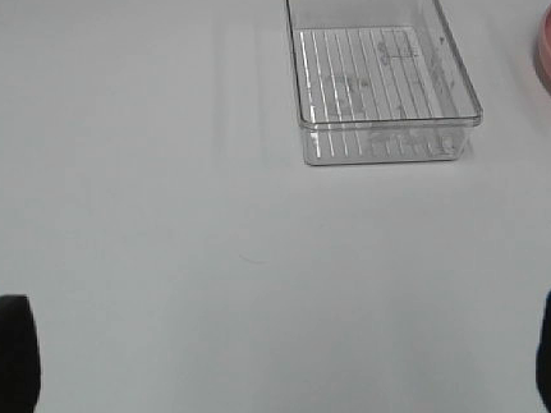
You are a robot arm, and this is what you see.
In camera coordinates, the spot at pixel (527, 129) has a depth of 506 millimeters.
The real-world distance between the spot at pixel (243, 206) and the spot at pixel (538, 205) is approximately 215 millimeters.
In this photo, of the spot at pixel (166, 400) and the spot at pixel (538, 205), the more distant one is the spot at pixel (538, 205).
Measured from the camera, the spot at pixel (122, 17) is 593 millimeters away.
